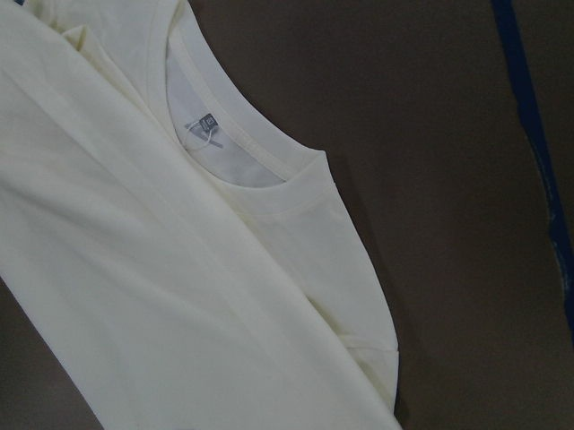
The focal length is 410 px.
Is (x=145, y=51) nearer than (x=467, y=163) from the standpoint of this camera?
No

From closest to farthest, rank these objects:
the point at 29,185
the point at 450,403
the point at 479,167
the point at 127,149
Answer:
the point at 479,167, the point at 450,403, the point at 127,149, the point at 29,185

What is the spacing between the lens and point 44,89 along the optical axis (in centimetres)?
38.6

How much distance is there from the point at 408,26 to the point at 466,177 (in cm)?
9.8

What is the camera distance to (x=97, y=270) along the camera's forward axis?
38.3cm

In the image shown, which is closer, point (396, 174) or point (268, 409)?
point (396, 174)

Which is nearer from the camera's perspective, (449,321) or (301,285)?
(449,321)

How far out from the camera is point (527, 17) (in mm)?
223

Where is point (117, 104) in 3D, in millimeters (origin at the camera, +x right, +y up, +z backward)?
(-144, 93, -352)

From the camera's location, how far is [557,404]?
235 mm

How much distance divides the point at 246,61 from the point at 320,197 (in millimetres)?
114

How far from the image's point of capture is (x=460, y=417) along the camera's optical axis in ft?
0.851

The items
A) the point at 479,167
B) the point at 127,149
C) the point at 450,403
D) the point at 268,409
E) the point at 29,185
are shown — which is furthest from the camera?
the point at 29,185

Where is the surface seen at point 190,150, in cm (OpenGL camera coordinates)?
(-7.7, 5.0, -32.7)

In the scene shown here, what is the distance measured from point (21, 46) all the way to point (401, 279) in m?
0.403

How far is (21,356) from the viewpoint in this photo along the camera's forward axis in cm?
46.1

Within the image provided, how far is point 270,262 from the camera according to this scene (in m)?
0.308

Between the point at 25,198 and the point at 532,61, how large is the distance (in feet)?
1.460

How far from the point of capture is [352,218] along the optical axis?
0.910 ft

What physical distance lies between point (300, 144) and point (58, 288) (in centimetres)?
29.5

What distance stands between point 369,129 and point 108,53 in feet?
0.774

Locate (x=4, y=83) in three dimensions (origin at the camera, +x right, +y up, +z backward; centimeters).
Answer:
(-28.1, 12.9, -40.9)

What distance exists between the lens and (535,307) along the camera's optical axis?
0.773 feet
